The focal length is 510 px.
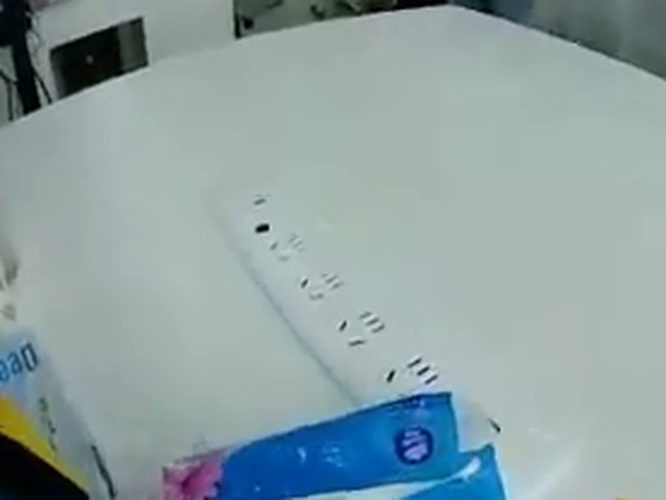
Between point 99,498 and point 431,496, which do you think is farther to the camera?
point 99,498

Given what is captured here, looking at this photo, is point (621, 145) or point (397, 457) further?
point (621, 145)

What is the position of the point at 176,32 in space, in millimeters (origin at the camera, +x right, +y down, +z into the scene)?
(-735, -941, 2036)

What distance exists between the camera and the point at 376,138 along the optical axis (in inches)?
18.07

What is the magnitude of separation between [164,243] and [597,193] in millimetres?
338

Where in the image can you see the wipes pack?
[15,371]

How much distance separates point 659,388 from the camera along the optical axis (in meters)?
0.22

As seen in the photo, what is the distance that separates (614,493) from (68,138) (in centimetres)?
63.0

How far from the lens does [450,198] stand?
0.37 metres

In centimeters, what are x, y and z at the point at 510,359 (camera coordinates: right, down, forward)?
(9.2, 5.7, 24.9)

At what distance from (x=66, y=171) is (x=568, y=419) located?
0.50 metres

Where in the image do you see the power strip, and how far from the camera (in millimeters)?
(340, 299), 297 millimeters

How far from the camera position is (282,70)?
64.2 cm

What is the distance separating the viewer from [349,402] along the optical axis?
241 millimetres

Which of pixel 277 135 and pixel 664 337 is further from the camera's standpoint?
pixel 277 135

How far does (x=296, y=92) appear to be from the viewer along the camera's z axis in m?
0.57

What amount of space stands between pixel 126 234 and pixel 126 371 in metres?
0.14

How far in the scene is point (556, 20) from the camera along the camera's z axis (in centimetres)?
86.2

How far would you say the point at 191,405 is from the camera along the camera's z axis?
0.25 meters
